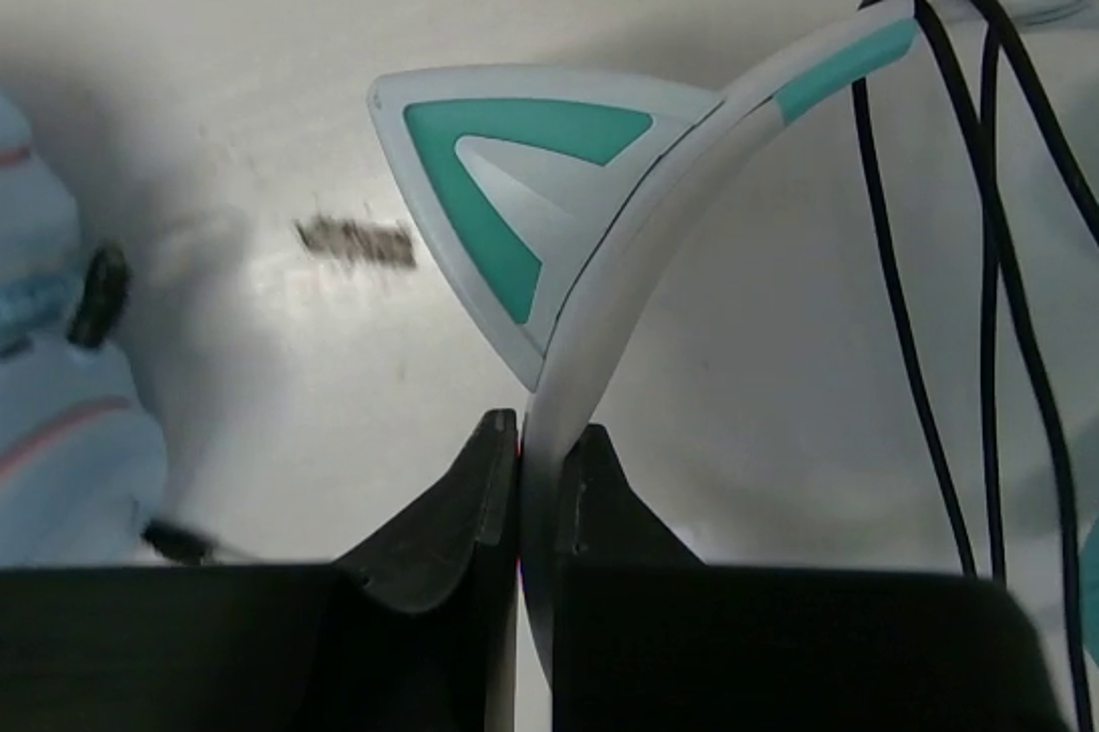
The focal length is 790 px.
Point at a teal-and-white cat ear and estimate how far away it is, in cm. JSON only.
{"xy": [515, 159], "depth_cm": 11.8}
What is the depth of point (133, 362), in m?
0.219
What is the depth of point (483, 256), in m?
0.122
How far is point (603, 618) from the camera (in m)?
0.033
